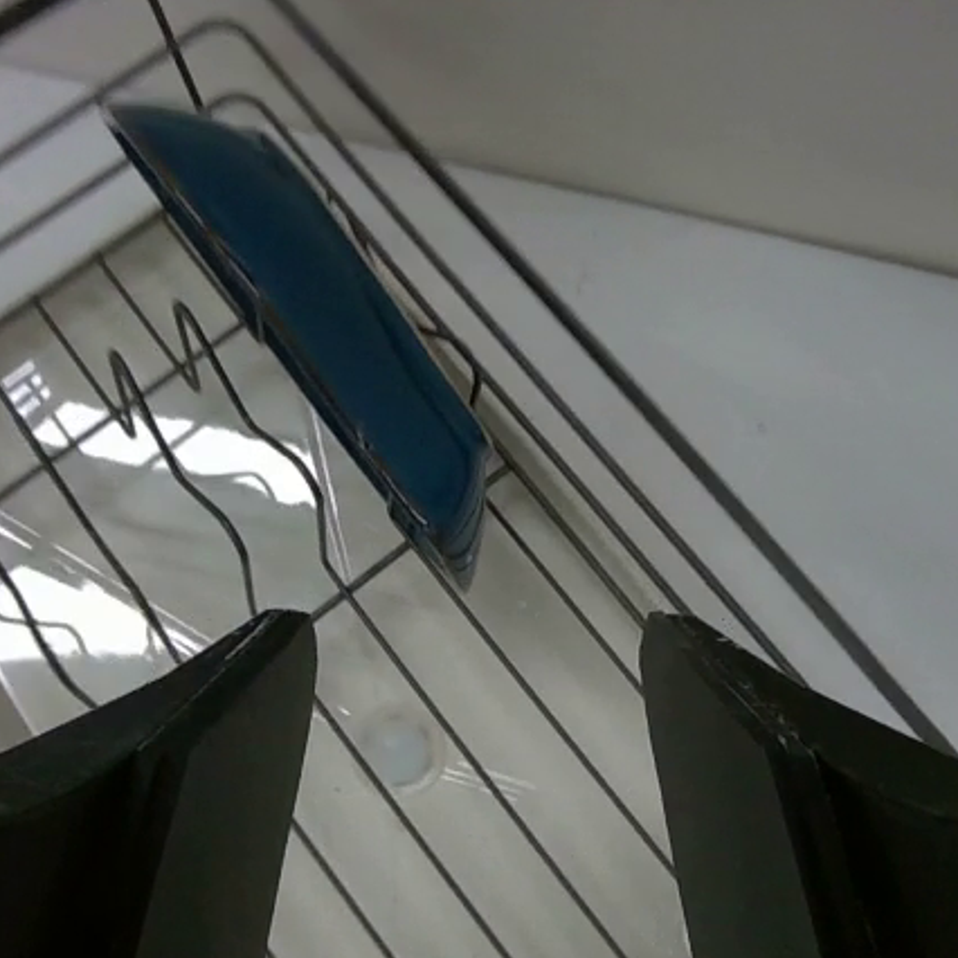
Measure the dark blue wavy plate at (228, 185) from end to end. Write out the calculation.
Physical span ≈ 12.9 cm
Endpoints: (172, 108), (480, 532)
Apparent span = sqrt((480 - 172)^2 + (532 - 108)^2) = 524 px
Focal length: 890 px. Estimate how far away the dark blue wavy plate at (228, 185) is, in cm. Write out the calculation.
Depth = focal length * physical span / apparent span = 890 * 12.9 / 524 = 21.9 cm
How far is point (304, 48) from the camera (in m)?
0.36
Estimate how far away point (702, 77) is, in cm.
32.7
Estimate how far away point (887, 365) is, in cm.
38.7
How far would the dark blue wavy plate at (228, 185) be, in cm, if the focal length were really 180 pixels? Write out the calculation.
Depth = focal length * physical span / apparent span = 180 * 12.9 / 524 = 4.4 cm
